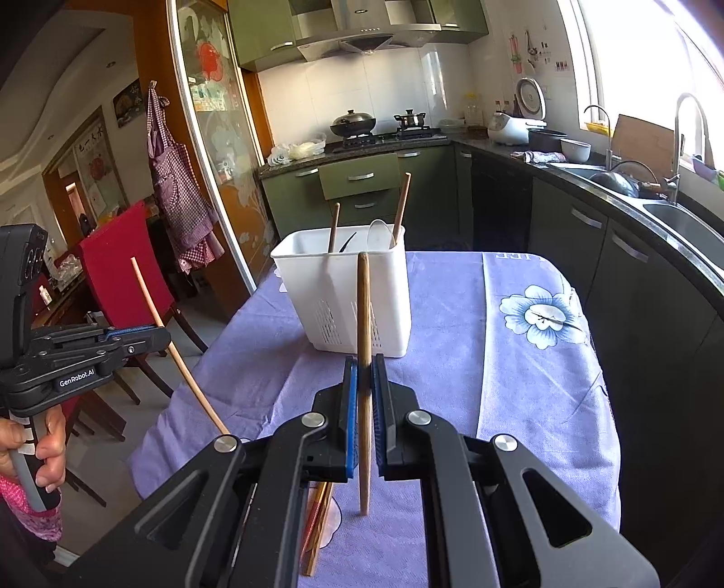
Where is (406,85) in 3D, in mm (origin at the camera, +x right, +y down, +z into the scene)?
(365, -1670, 1689)

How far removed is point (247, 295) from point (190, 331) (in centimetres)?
40.9

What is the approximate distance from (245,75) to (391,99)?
3.702ft

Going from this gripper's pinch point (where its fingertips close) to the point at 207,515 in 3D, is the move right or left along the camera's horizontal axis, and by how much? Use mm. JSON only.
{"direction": "left", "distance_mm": 35}

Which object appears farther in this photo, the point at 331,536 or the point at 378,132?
the point at 378,132

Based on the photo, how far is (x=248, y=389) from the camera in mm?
347

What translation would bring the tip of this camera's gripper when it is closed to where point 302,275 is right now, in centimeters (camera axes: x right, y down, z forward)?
(-6.3, -6.1, 16.8)

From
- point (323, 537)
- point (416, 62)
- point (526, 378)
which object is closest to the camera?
point (323, 537)

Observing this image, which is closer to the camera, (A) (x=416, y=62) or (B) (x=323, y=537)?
(B) (x=323, y=537)

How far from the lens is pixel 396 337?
32.1cm

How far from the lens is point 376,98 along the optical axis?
1.754 m

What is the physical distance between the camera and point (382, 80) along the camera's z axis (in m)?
1.665

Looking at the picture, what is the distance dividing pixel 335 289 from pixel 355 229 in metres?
0.072

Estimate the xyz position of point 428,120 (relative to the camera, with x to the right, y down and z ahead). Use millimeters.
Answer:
(554, -1433, 1864)

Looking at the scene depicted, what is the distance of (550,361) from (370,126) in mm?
1828

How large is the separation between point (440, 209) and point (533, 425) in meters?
1.736

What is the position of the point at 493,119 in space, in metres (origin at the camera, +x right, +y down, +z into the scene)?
(0.723, -0.966, 1.148)

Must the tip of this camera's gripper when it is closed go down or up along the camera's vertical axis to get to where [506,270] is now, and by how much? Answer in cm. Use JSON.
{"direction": "up", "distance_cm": 8.7}

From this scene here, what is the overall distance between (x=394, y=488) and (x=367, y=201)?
1.712 meters

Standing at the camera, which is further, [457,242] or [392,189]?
[457,242]

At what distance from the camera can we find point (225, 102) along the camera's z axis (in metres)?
1.187

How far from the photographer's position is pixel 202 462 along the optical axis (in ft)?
0.186

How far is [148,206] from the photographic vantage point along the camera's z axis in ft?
5.886

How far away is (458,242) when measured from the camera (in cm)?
190.5

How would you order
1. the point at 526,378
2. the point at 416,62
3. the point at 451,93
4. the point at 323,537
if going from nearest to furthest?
the point at 323,537
the point at 526,378
the point at 416,62
the point at 451,93

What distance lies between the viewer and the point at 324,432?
77 mm

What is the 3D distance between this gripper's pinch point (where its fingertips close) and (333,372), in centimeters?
22.8
